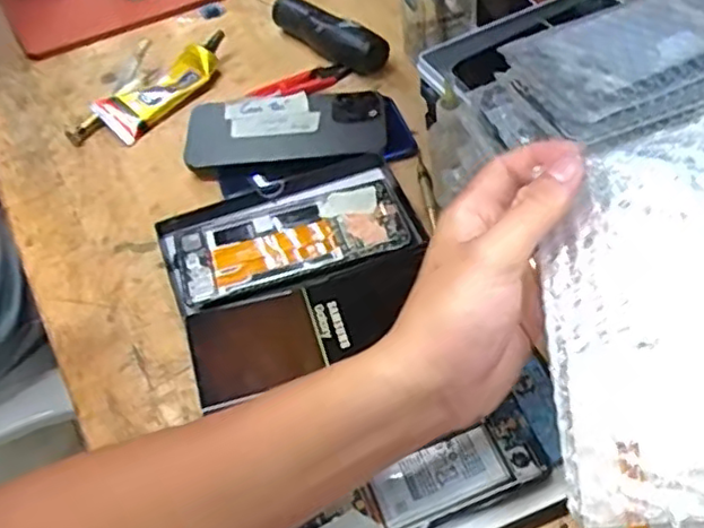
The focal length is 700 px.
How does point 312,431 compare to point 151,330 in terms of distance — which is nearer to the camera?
point 312,431

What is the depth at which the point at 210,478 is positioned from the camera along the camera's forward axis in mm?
327

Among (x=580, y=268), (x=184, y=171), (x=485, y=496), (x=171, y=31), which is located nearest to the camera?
(x=580, y=268)

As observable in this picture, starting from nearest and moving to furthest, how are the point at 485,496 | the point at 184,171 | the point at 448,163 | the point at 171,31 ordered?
the point at 485,496, the point at 448,163, the point at 184,171, the point at 171,31

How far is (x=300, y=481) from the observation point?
32.7cm

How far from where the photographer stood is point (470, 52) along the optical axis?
55.0 centimetres

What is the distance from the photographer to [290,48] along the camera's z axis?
0.690 meters

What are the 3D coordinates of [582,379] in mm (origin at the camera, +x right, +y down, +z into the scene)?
(101, 50, 295)

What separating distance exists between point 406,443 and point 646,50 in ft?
0.842

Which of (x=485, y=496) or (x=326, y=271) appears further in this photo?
(x=326, y=271)

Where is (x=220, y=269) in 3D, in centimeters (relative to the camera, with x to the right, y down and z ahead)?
(-8.9, 0.5, 51.3)

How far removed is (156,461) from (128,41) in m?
0.482

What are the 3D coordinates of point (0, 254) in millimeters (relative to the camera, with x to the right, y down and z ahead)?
(-343, -6, 762)

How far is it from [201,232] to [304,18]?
0.247 m

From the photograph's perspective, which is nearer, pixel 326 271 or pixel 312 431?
pixel 312 431

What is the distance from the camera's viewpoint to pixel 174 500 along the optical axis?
0.327 metres

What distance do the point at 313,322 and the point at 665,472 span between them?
252 millimetres

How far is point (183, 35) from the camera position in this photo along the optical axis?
0.712 metres

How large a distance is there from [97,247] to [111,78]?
0.629ft

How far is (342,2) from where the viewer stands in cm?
73.9

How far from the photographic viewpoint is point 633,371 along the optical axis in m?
0.285

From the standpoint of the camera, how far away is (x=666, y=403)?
0.273 m

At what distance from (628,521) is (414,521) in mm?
138
